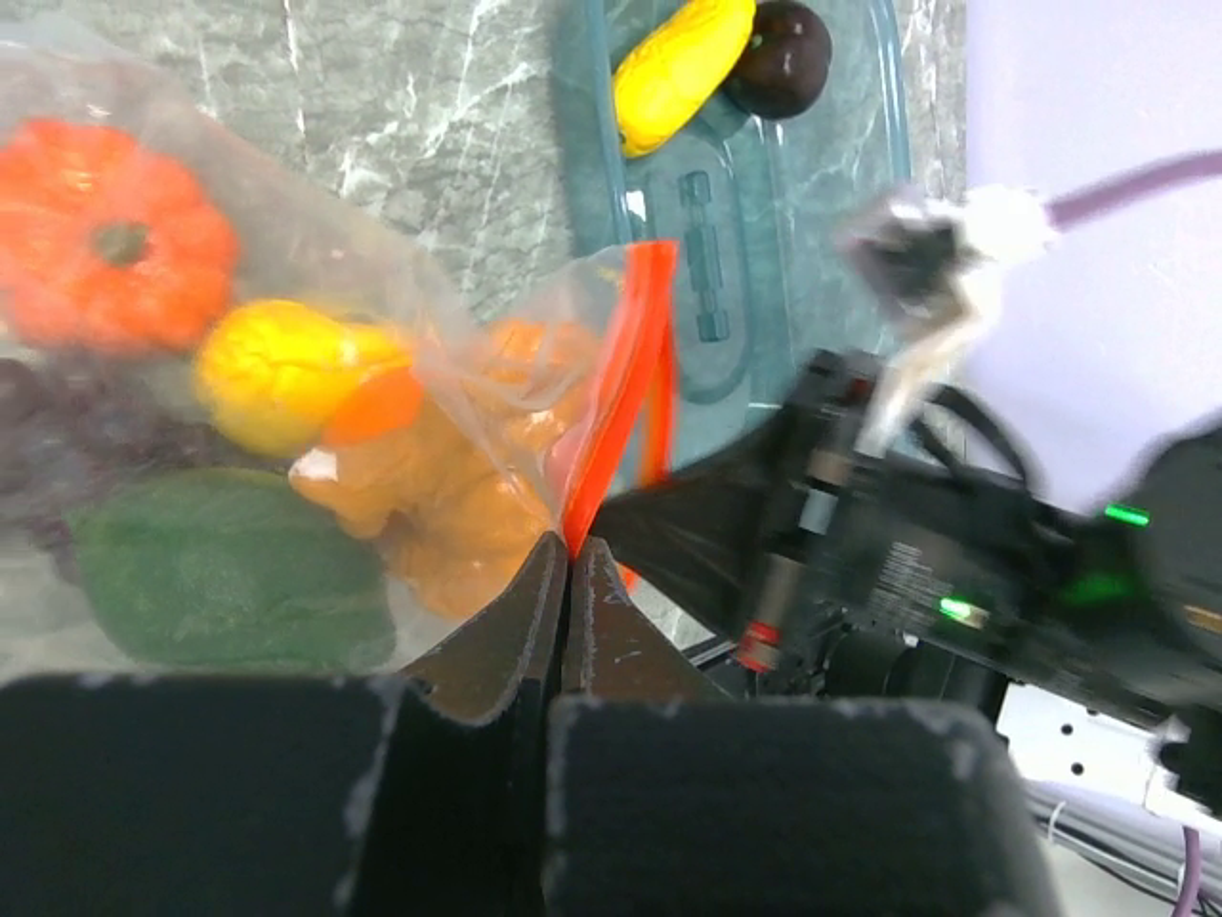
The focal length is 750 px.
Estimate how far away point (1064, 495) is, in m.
0.718
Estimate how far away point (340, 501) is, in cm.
27.3
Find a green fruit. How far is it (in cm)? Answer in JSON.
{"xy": [214, 568], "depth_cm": 27.8}
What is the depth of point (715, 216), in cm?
48.2
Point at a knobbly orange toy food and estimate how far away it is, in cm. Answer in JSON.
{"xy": [117, 247], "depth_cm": 25.7}
